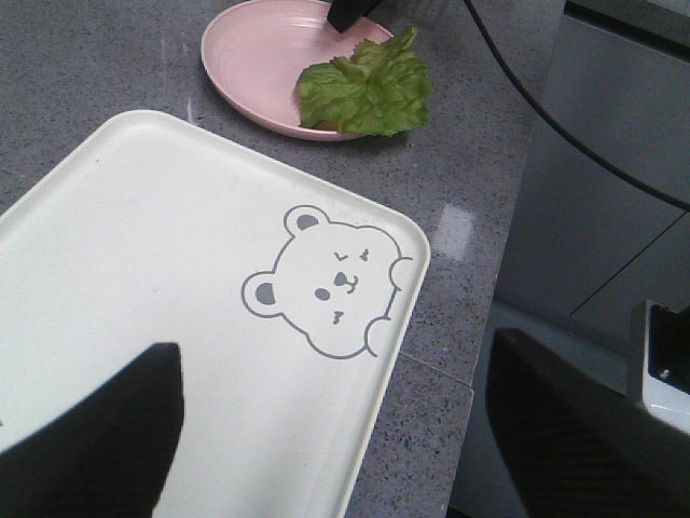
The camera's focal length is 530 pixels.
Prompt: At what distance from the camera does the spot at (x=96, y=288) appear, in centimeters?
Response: 34.0 centimeters

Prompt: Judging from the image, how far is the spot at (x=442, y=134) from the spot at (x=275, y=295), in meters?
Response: 0.242 meters

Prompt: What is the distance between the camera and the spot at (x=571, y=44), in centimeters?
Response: 84.6 centimeters

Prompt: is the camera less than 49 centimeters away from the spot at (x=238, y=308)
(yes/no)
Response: Yes

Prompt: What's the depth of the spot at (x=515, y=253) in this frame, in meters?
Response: 1.222 meters

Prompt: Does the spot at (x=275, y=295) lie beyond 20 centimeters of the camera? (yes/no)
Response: Yes

